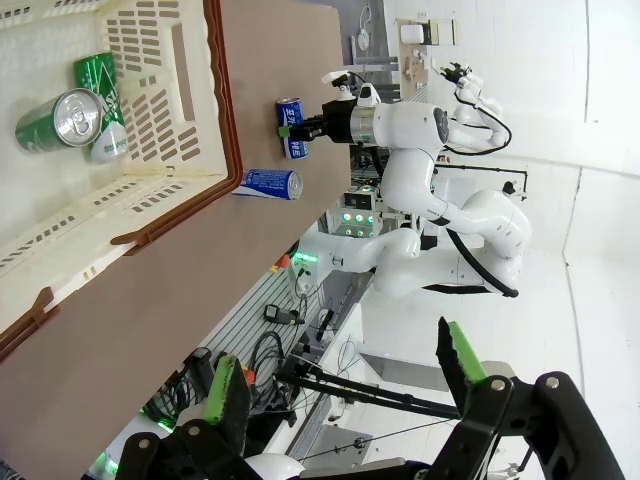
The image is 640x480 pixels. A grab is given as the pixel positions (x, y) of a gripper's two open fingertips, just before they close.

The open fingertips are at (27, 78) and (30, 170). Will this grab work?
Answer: No

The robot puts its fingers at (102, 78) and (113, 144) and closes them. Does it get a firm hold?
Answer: No

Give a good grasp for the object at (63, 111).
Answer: [[63, 82], [73, 157]]

